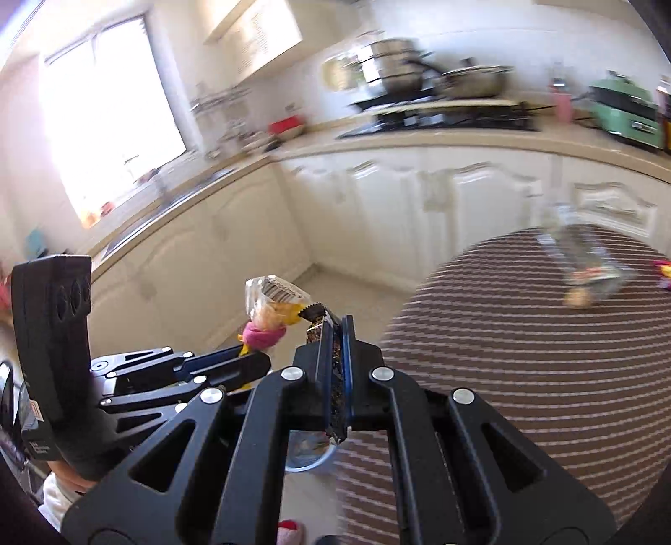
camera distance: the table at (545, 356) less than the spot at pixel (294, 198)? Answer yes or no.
Yes.
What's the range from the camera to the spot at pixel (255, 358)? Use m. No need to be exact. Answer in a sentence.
The camera sees the spot at pixel (255, 358) at a depth of 0.15m.
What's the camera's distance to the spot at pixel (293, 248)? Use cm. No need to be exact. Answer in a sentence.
The range from the camera to the spot at pixel (293, 248) is 146cm.
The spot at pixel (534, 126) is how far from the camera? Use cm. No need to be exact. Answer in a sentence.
The distance from the camera to the spot at pixel (534, 126) is 54cm.
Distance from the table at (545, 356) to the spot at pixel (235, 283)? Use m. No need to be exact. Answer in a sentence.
The real-world distance between the spot at pixel (235, 283) and the table at (545, 356) is approximately 1.28m.
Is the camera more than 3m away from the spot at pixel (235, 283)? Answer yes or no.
No.
